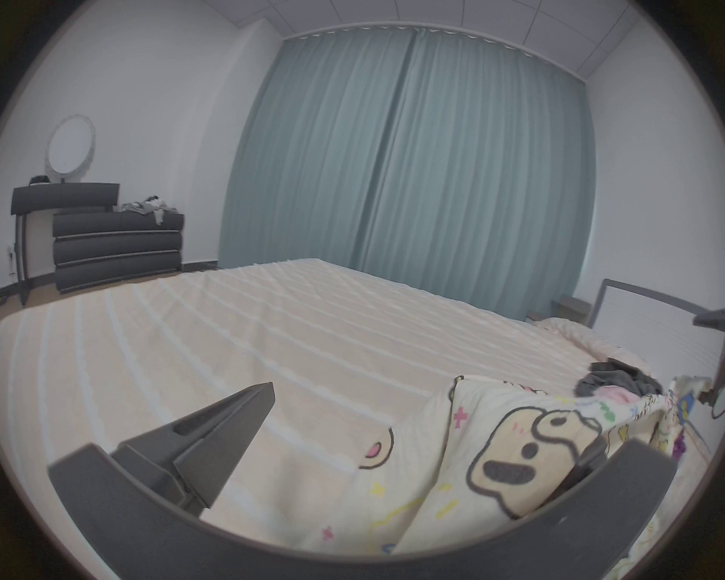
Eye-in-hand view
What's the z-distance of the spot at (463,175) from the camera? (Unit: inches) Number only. 45.3
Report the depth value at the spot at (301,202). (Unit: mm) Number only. 1467
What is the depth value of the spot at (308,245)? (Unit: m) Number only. 1.516
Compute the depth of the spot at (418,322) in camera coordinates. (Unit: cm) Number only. 57.2
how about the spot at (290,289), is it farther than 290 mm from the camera yes
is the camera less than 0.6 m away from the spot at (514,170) no
